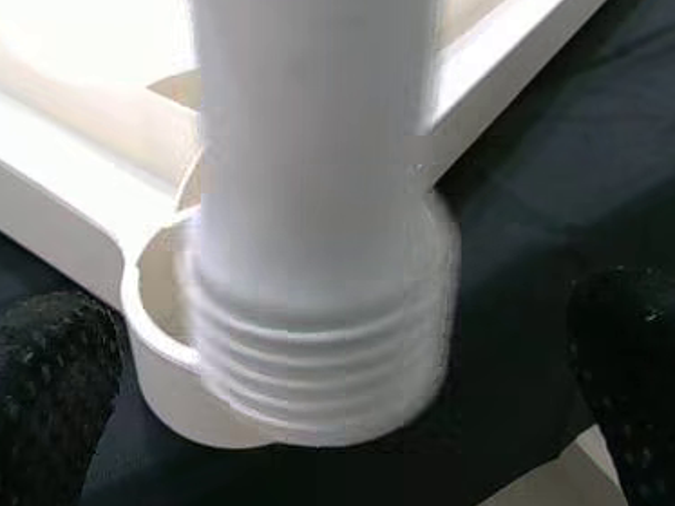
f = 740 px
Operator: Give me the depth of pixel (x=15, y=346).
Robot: Somewhere near 74 mm.
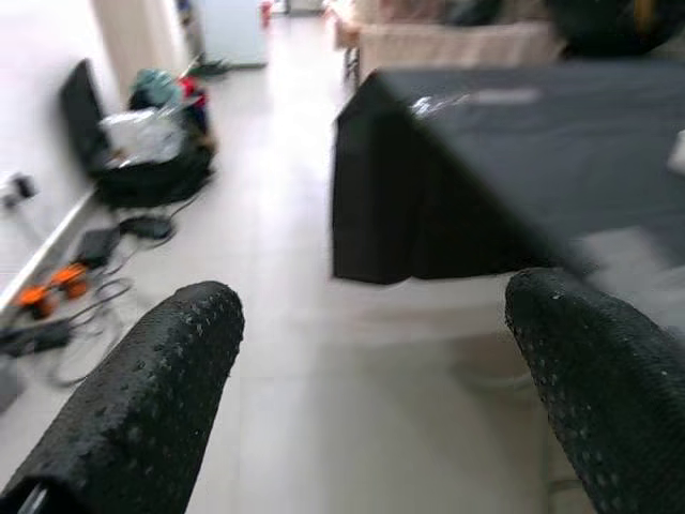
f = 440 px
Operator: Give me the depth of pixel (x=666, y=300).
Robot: Somewhere near 267 mm.
